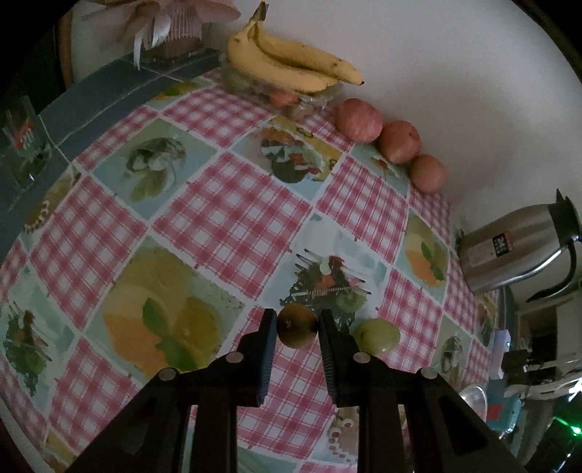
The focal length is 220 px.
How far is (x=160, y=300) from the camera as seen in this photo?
0.166 meters

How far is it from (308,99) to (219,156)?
5.57 inches

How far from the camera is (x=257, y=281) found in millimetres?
203

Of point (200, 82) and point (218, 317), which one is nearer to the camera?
point (218, 317)

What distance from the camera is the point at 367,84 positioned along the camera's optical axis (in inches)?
11.53

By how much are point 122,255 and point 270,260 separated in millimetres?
145

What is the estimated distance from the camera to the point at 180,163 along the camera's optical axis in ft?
0.689

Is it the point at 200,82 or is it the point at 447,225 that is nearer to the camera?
the point at 200,82

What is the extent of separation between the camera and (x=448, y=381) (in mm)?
248

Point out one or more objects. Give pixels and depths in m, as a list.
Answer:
- small brown kiwi (297, 326): 0.120 m

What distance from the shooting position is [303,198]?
0.250 metres

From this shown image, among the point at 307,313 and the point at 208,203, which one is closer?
the point at 307,313

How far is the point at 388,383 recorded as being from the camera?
0.194 ft

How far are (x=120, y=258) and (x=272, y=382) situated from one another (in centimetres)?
18.0

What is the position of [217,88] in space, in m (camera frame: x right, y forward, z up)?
(-0.124, 0.268, 0.270)

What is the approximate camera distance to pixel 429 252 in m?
0.303

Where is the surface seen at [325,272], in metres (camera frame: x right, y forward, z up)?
(0.032, 0.231, -0.017)

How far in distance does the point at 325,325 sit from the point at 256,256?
0.123m
